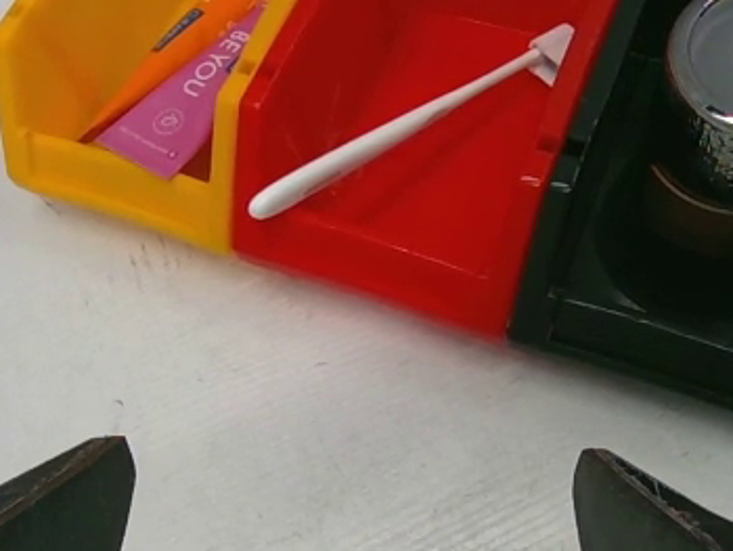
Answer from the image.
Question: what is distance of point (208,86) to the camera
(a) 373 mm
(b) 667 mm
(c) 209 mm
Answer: a

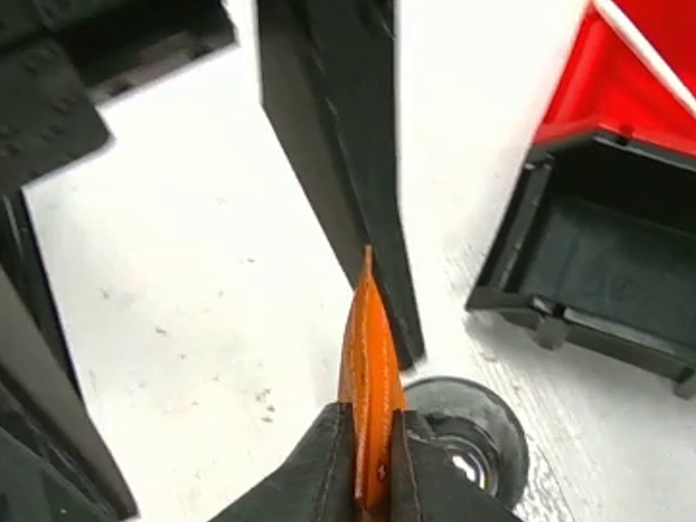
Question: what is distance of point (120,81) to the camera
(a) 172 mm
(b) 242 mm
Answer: a

